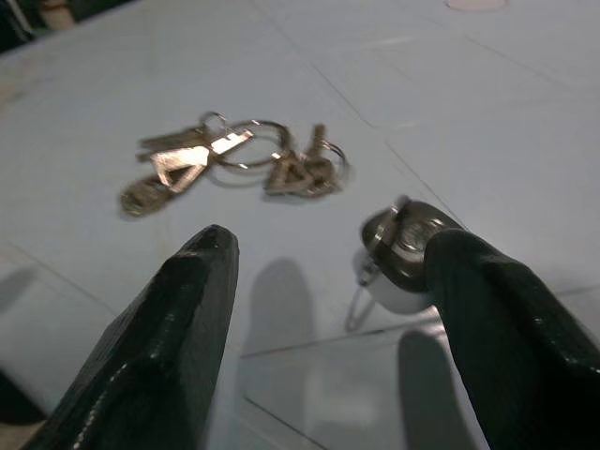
**Question:** From where this photo was taken, how far away is the single black-headed key at (405, 242)?
A) 4.7 inches
B) 10.1 inches
C) 46.1 inches
D) 21.5 inches
**Answer:** A

**Question:** Which would the camera see as farther away: the spot at pixel (333, 239) or the spot at pixel (431, 146)?
A) the spot at pixel (333, 239)
B) the spot at pixel (431, 146)
**Answer:** B

**Question:** Could you estimate how far the spot at pixel (350, 205) is from the camera?
A) 19.4 inches
B) 3.3 inches
C) 10.7 inches
D) 5.9 inches
**Answer:** D

